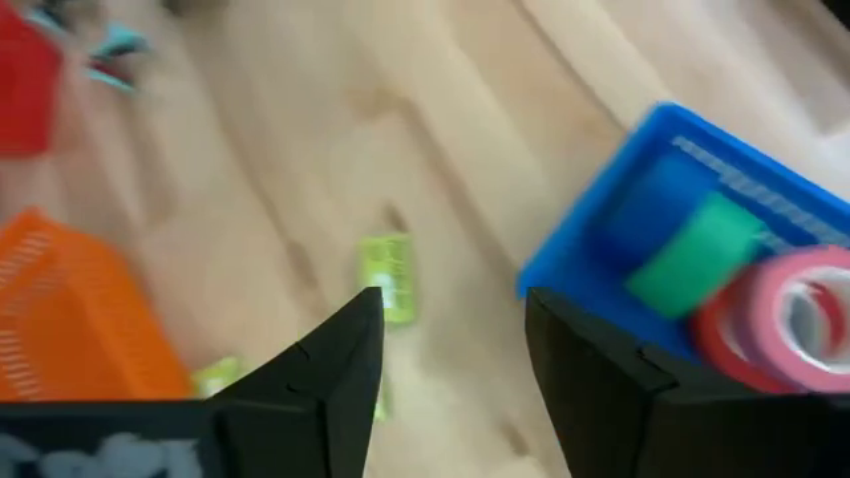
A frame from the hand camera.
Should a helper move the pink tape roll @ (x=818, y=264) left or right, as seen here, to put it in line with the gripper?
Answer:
Left
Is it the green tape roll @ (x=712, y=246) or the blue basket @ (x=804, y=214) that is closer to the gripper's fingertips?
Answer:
The green tape roll
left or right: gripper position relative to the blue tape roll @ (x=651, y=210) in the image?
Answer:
Left
